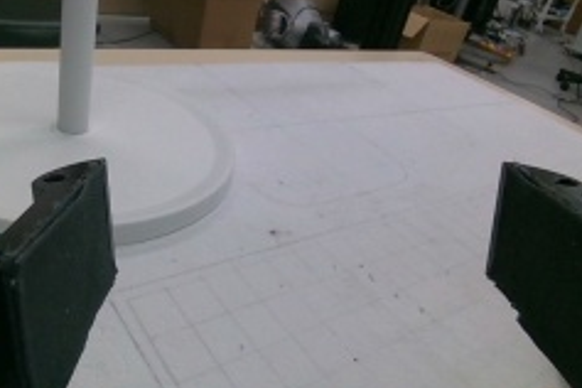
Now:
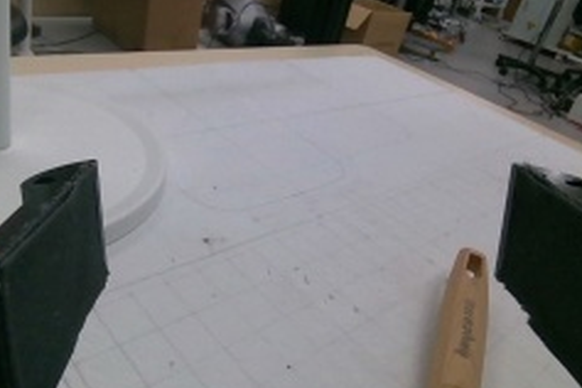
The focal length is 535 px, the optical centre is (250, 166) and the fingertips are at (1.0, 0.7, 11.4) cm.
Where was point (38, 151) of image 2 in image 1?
[113, 137]
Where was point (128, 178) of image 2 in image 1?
[198, 168]
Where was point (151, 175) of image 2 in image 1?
[219, 166]
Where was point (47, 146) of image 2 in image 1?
[122, 133]
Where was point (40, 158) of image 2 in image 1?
[115, 144]
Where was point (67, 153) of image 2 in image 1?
[140, 142]
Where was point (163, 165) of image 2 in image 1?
[231, 158]
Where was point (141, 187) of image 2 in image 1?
[210, 177]
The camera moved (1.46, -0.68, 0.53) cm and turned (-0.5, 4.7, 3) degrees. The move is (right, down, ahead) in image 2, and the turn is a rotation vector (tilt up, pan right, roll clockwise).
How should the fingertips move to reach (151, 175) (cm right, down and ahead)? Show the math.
In image 1: (219, 166)
Lens distortion: small
With the camera's turn undone = (219, 166) rotated by (0.5, -4.7, -3) degrees = (175, 164)
Parallax in x = 175 - 151 = 24 px
Pixels from centre = 175 - 250 = -75 px
Depth = (focal length · move right - pixels from centre · move ahead) / parallax = (535 · 1.46 - (-75) · 0.53) / 24 = (781.1 - (-39.75)) / 24 = 820.85 / 24 = 34.2 cm
Right of the camera = (x - centre x) · depth / focal length = (151 - 250) · 34.2 / 535 = -6.3 cm
Down from the camera = (y - centre y) · depth / focal length = (175 - 166) · 34.2 / 535 = 0.6 cm
Offset = (right, down, depth) - fingertips = (-6.3, 0.6, 34.2) - (1.0, 0.7, 11.4) = (-7.3, -0.1, 22.8) cm
Is that point where the fingertips would close? no
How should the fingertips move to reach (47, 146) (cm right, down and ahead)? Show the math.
In image 1: (122, 133)
Lens distortion: small
With the camera's turn undone = (122, 133) rotated by (0.5, -4.7, -3) degrees = (73, 136)
Parallax in x = 73 - 47 = 26 px
Pixels from centre = 73 - 250 = -177 px
Depth = (focal length · move right - pixels from centre · move ahead) / parallax = (535 · 1.46 - (-177) · 0.53) / 26 = (781.1 - (-93.81)) / 26 = 874.91 / 26 = 33.7 cm
Right of the camera = (x - centre x) · depth / focal length = (47 - 250) · 33.7 / 535 = -12.8 cm
Down from the camera = (y - centre y) · depth / focal length = (146 - 166) · 33.7 / 535 = -1.3 cm
Offset = (right, down, depth) - fingertips = (-12.8, -1.3, 33.7) - (1.0, 0.7, 11.4) = (-13.8, -2.0, 22.3) cm
Is that point where the fingertips would close? no
